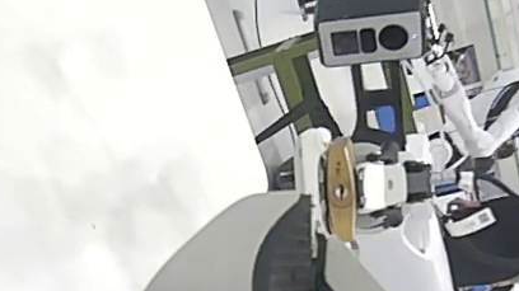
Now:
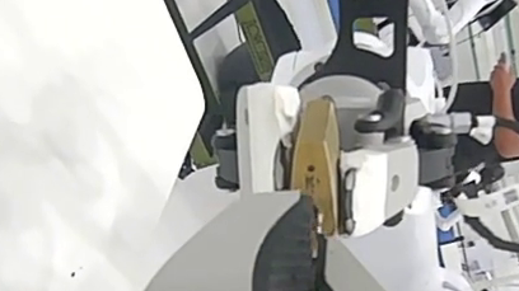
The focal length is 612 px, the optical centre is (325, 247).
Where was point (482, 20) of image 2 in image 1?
out of view
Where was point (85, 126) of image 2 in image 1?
[173, 180]
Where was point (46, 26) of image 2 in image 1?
[151, 102]
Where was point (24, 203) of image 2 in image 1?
[126, 226]
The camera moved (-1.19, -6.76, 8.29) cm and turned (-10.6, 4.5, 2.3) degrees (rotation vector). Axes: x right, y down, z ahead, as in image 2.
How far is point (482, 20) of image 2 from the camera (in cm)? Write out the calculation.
Same point in image 1: out of view, so can't triangulate
Depth: about 247.1 cm
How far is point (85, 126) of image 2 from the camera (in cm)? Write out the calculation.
Same point in image 1: (173, 180)
Lens distortion: small
Corrected for the turn = (173, 180) rotated by (10.6, -4.5, -2.3) degrees = (109, 66)
Disparity in y = 66 - 126 = -60 px
Pixels from centre = 66 - 247 = -181 px
Depth = (focal length * move down - pixels from centre * move ahead) / disparity = (612 * (-6.76) - (-181) * 8.29) / (-60) = (-4137.12 - (-1500.49)) / (-60) = -2636.63 / (-60) = 43.9 cm
